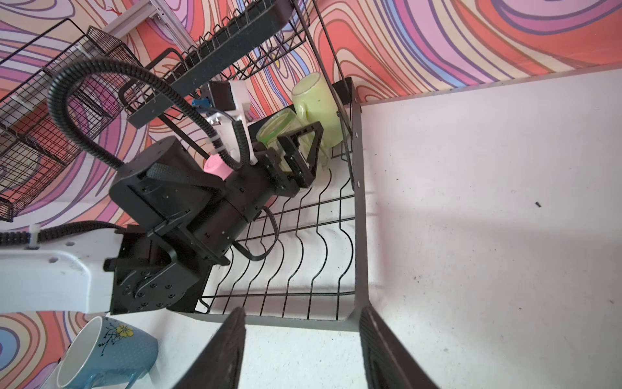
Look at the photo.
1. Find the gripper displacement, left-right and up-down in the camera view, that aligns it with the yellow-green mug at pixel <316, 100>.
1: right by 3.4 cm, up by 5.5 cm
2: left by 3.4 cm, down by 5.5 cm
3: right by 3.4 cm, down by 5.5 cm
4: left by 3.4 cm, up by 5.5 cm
1: right by 3.4 cm, up by 5.5 cm
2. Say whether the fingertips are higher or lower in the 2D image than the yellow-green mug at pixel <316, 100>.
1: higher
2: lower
2: lower
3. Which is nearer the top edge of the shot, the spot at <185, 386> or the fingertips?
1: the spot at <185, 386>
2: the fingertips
2: the fingertips
